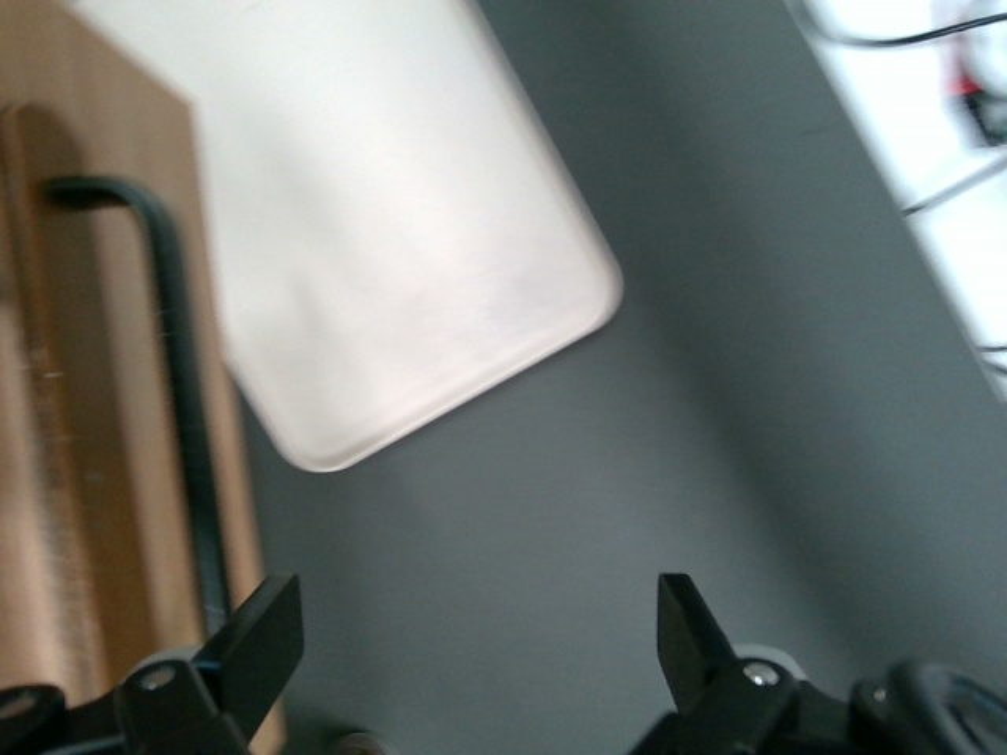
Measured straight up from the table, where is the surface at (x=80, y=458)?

Measured up from the table, the surface at (x=80, y=458) is at 27.1 cm.

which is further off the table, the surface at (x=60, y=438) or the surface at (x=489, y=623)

Of the surface at (x=60, y=438) and the surface at (x=489, y=623), the surface at (x=60, y=438) is higher.

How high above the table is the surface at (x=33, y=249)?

Relative to the table, the height of the surface at (x=33, y=249) is 27.1 cm.

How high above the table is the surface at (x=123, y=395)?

Measured up from the table, the surface at (x=123, y=395) is at 25.2 cm.

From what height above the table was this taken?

The camera is 45.0 cm above the table.

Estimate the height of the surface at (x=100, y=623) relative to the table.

Measured up from the table, the surface at (x=100, y=623) is at 27.4 cm.

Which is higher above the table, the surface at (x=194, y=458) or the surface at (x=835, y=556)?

Of the surface at (x=194, y=458) and the surface at (x=835, y=556), the surface at (x=194, y=458) is higher.

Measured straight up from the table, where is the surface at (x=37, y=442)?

The surface at (x=37, y=442) is 27.5 cm above the table.

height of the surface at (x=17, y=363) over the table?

The surface at (x=17, y=363) is 27.4 cm above the table.

